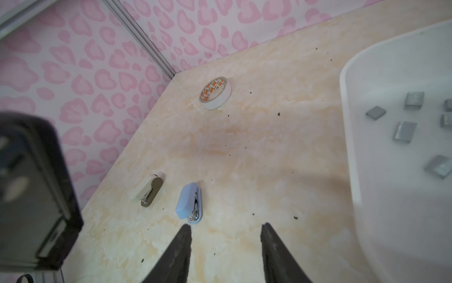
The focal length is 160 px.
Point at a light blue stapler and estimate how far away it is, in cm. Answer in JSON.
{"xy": [189, 208], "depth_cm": 24.7}
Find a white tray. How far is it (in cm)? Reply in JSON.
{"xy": [402, 198], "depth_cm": 15.2}
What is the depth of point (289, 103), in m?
0.29
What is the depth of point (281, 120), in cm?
28.1
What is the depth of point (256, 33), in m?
0.49
